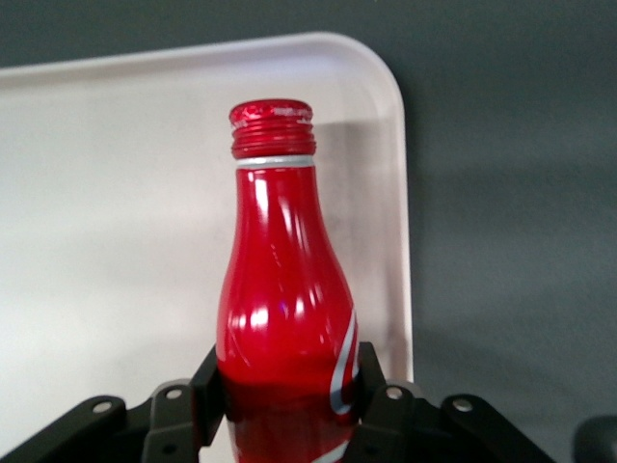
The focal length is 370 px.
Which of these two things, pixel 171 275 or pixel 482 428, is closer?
pixel 482 428

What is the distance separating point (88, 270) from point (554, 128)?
0.767ft

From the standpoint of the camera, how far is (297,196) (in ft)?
0.393

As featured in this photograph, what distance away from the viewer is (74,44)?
0.179 m

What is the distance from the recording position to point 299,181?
0.120 metres

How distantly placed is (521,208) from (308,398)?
125 millimetres

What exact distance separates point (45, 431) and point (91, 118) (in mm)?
144

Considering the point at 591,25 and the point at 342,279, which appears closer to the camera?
the point at 342,279

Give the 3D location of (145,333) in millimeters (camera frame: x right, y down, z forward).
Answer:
(-87, 53, 191)

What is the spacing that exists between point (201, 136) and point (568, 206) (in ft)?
0.562

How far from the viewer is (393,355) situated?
0.180 metres

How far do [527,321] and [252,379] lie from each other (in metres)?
0.133

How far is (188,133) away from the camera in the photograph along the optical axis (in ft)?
0.580

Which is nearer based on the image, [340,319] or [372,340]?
[340,319]

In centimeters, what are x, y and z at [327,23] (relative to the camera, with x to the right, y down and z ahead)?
(0.6, -9.4, 16.6)

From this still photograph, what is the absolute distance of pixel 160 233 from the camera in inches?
7.25

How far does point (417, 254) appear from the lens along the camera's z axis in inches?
6.89

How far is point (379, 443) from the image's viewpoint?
0.077m

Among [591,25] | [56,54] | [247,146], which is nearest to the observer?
[247,146]

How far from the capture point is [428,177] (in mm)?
170

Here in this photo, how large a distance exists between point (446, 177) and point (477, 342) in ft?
0.265

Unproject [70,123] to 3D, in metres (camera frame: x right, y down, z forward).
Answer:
(-0.120, -0.053, 0.182)

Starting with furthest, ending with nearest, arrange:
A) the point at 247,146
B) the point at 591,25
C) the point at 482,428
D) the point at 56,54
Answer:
the point at 56,54 > the point at 591,25 > the point at 247,146 > the point at 482,428
